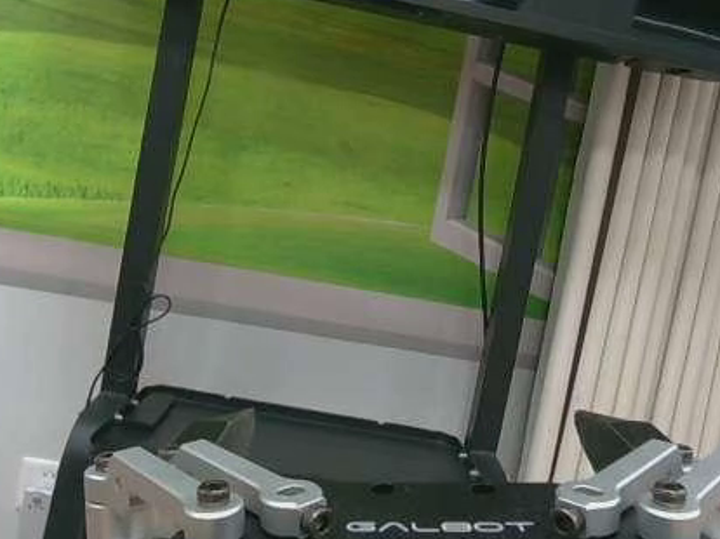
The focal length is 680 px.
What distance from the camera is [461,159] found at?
1.070m

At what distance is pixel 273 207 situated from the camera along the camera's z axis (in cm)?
105.3

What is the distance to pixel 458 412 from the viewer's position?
3.650 feet

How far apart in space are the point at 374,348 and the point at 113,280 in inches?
16.26

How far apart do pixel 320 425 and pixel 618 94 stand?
645mm

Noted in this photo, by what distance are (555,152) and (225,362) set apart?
58.8 cm

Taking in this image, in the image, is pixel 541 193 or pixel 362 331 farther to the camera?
pixel 362 331

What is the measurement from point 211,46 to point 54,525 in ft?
2.241

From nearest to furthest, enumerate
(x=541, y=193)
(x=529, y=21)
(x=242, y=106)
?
(x=529, y=21) → (x=541, y=193) → (x=242, y=106)

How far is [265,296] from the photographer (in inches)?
41.95

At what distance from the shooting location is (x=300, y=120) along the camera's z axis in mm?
1043

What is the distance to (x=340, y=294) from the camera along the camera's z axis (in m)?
1.075

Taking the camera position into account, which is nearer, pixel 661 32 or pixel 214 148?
pixel 661 32

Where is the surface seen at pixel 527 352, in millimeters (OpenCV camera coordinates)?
(276, 136, 1108)

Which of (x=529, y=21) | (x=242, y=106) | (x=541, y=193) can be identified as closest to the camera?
(x=529, y=21)

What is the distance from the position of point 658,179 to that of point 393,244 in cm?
40.0

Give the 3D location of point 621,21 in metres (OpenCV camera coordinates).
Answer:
(0.321, -0.304, 0.820)

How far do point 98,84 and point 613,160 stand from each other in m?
0.759

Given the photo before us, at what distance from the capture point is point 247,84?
3.384ft

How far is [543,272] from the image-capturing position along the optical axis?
1094 mm

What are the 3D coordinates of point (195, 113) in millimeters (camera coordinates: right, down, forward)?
(-245, -233, 1029)

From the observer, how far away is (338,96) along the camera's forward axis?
1.044 m
